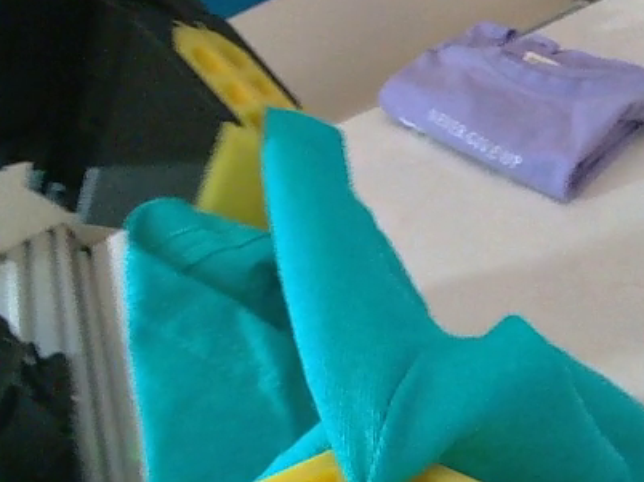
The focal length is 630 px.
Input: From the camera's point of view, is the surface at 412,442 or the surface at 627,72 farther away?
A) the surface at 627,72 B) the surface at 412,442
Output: A)
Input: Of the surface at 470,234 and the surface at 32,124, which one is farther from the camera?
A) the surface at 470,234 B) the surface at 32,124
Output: A)
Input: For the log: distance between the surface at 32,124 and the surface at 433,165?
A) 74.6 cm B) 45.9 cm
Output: B)
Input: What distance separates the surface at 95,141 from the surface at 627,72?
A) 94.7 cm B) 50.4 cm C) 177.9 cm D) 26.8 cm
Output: B)
